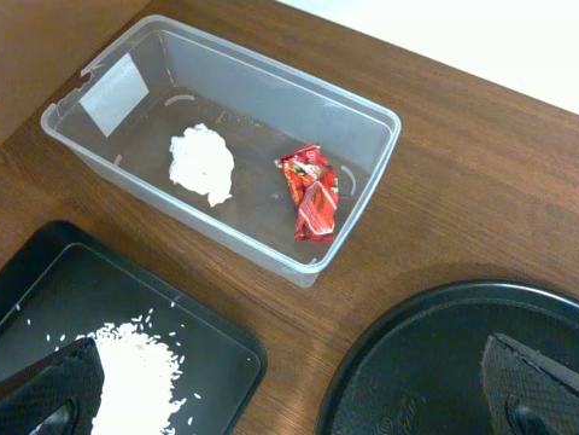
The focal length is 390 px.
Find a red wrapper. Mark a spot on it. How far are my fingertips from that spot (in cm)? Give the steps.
Where the fingertips would meet: at (292, 357), depth ≈ 9.5 cm
Red wrapper: at (309, 170), depth ≈ 42.8 cm
Forward = object depth - fingertip depth = 42.8 - 9.5 = 33.3 cm
Right of the fingertips ≈ 1.5 cm
Down from the fingertips ≈ -8.5 cm
Straight-line distance = √(forward² + right² + down²) = √(33.3² + 1.5² + (-8.5)²) = 34.4 cm
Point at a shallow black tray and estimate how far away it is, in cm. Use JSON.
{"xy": [68, 285], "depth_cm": 40.1}
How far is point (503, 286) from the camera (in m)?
0.389
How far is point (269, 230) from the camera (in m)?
0.430
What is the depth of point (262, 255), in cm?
35.2
